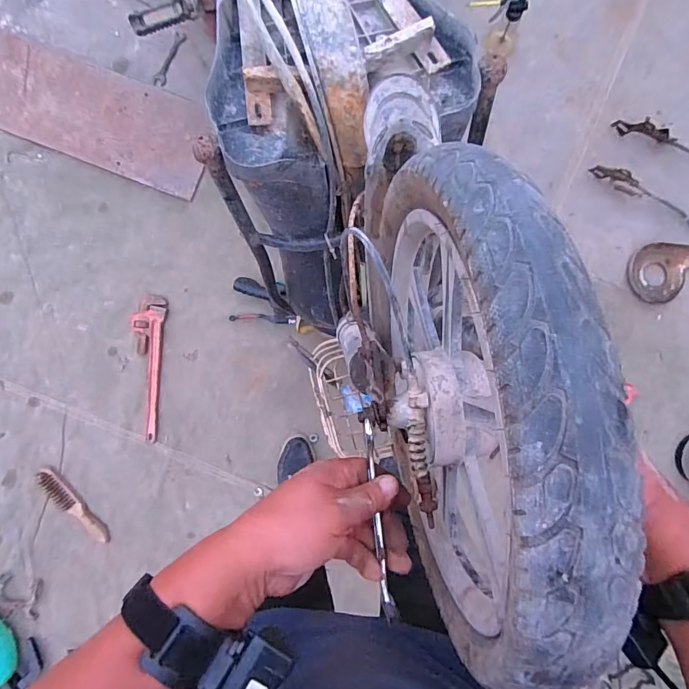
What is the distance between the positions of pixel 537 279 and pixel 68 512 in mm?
1326

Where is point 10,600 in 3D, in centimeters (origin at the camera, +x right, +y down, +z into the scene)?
(-87.0, 66.8, 110.7)

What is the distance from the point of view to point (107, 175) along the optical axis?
44.04 inches

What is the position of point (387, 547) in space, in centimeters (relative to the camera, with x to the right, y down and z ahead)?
(3.4, 15.7, 32.9)

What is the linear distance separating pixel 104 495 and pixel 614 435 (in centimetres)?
126.9

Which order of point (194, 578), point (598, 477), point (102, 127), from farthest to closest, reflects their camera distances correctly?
point (102, 127)
point (194, 578)
point (598, 477)

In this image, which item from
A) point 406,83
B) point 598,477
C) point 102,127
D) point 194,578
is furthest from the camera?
point 102,127

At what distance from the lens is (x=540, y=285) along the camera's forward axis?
176mm

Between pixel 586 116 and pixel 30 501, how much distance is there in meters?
1.86

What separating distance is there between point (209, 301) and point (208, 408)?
0.29 m

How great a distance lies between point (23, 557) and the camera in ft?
3.68

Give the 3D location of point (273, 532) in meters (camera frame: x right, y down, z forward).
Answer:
(-0.049, 0.129, 0.290)

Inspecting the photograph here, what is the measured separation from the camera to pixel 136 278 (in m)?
1.14

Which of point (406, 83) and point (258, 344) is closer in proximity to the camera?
point (406, 83)

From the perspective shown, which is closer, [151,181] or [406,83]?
[406,83]

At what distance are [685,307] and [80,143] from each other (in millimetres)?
1686

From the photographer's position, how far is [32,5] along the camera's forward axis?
1074mm

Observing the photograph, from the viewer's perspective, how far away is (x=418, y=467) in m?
0.32

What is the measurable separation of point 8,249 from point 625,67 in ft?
5.71

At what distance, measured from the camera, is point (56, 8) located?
42.52 inches

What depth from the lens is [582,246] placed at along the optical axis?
1.22 meters

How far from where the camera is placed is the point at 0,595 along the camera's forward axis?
1.10m
